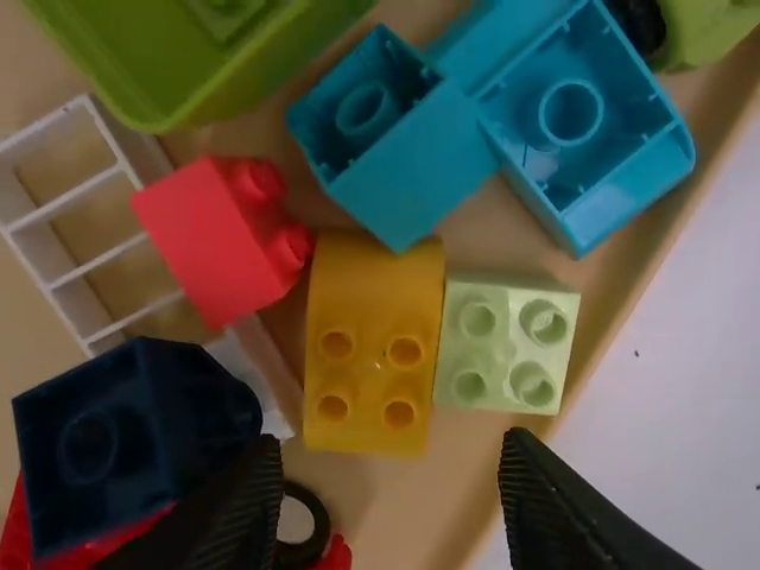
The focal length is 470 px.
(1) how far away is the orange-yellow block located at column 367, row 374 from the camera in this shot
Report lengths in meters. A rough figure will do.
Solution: 0.11 meters
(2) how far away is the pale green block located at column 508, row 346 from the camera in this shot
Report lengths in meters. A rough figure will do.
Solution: 0.11 meters
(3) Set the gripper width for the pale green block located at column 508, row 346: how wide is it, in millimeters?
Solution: 31 millimeters
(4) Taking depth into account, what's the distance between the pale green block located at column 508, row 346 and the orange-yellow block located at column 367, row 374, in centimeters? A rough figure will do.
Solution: 3 centimeters
